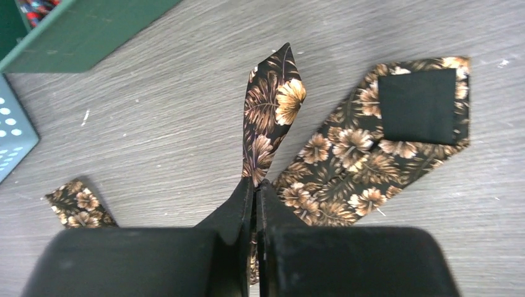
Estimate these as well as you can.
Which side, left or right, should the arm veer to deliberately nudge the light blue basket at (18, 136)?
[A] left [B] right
A

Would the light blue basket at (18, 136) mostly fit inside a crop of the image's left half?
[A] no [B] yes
B

